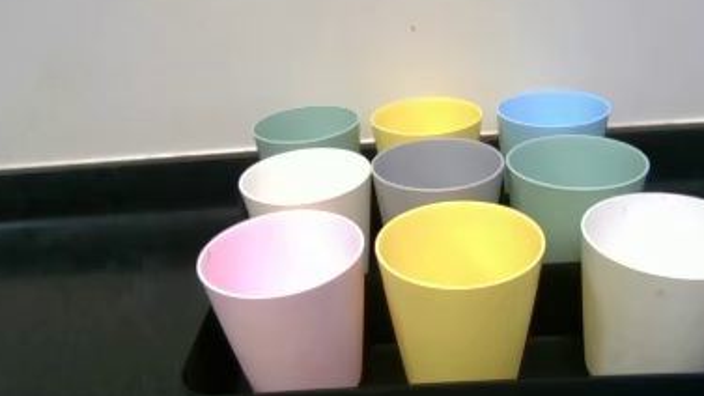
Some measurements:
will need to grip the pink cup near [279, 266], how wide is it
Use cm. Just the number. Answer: 6.6
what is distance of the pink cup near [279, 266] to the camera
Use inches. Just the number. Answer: 12.1
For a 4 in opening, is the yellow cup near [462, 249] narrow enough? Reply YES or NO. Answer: YES.
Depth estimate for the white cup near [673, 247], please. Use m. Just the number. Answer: 0.286
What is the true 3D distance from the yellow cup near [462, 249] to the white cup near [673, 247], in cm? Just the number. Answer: 9.9
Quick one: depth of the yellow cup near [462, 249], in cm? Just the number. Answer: 29.9
